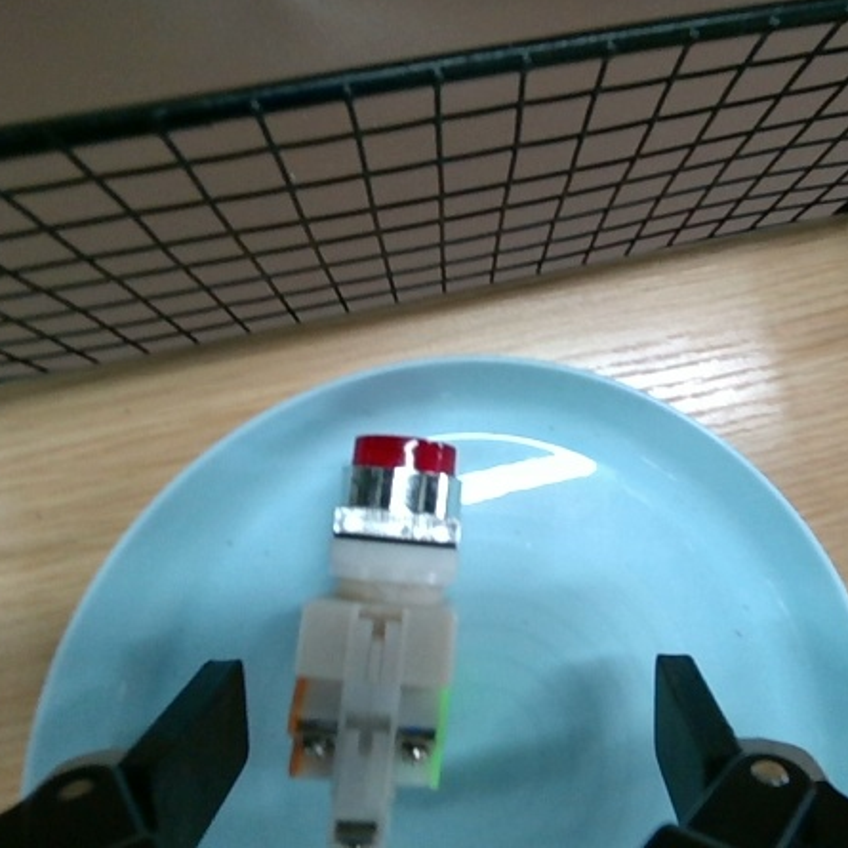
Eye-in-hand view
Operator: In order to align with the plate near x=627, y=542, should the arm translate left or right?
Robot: Pretty sure it's right.
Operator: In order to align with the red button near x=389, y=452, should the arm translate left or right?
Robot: Pretty sure it's left.
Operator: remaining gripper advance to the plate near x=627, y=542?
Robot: 0.025 m along the approach axis.
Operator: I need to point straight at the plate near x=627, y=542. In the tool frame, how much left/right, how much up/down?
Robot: The gripper should go 0.043 m to the right and 0.024 m up.
